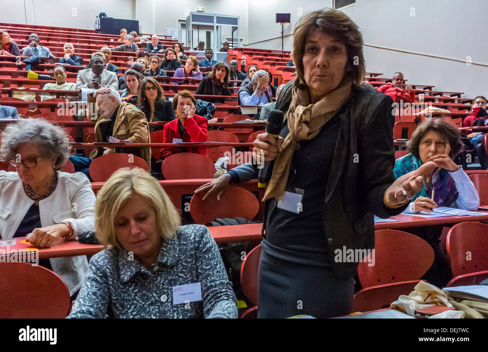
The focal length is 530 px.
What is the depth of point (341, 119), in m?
1.730
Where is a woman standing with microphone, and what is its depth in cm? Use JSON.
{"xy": [324, 173], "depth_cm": 175.8}
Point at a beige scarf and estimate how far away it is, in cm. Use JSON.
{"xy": [304, 128], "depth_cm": 172.7}
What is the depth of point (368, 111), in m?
1.690
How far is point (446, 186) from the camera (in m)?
3.405
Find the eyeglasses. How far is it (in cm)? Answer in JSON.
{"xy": [25, 163], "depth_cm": 249.4}
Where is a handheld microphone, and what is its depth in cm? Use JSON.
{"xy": [275, 133], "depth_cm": 174.4}
